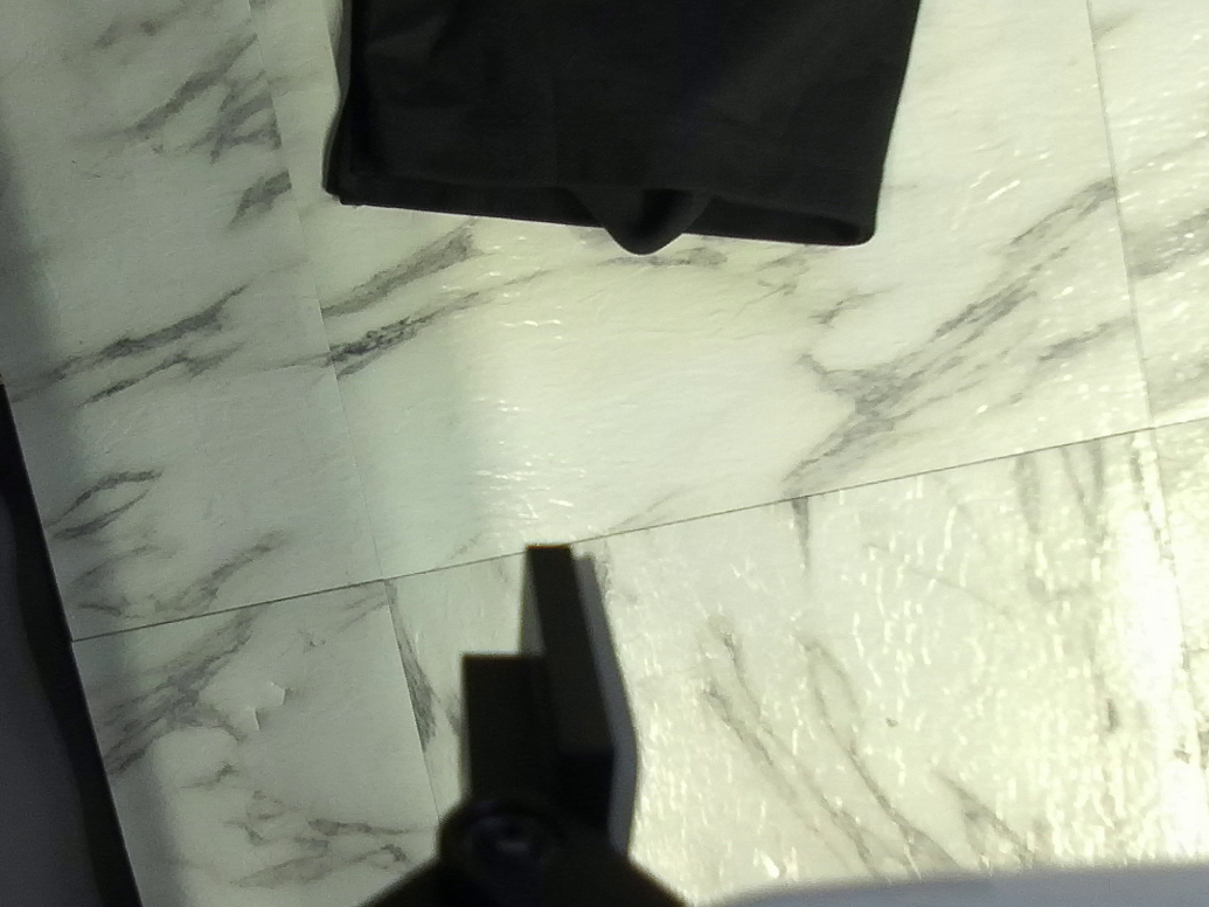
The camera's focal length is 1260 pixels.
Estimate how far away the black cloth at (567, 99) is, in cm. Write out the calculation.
Physical span ~ 21.4 cm
Endpoints: (345, 99), (897, 99)
Span in the image = 897 - 345 = 552 px
Depth = focal length * physical span / span in the image = 1260 * 21.4 / 552 = 48.8 cm
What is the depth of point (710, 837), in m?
0.54
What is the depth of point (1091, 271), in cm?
47.0
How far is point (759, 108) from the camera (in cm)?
46.4
